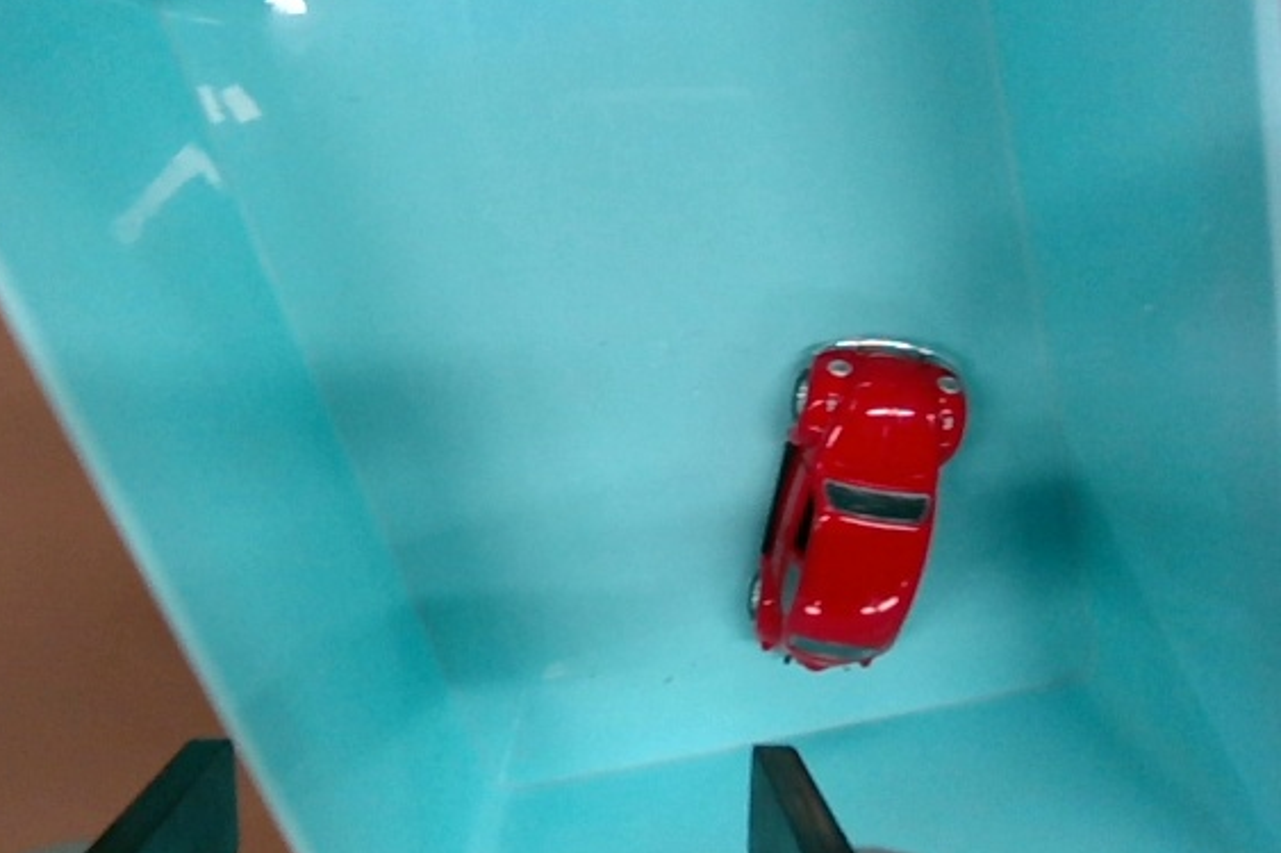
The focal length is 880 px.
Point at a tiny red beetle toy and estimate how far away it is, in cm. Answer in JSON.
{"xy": [879, 408], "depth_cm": 24.9}
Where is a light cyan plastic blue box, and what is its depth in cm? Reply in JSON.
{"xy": [412, 235], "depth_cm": 26.8}
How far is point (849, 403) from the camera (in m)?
0.251
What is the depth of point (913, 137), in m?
0.243
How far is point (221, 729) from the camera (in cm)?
34.5
